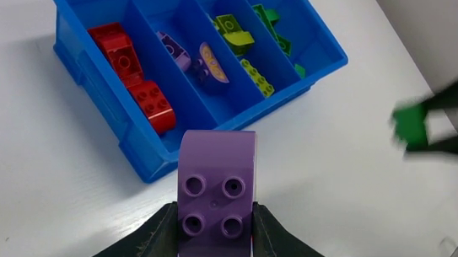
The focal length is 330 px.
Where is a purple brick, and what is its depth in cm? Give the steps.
Pixel: (216, 162)
Opposite edges: (178, 195), (252, 199)
Size in the image = √((252 − 178)² + (199 − 195)²) = 74 px
Real size ≈ 3.1 cm
Depth = focal length × real size ÷ size in the image = 330 × 3.1 ÷ 74 = 13.8 cm
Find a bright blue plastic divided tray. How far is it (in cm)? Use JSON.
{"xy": [175, 1], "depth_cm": 41.9}
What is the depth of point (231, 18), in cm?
47.9
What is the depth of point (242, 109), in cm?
43.5
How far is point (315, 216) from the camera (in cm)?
46.4
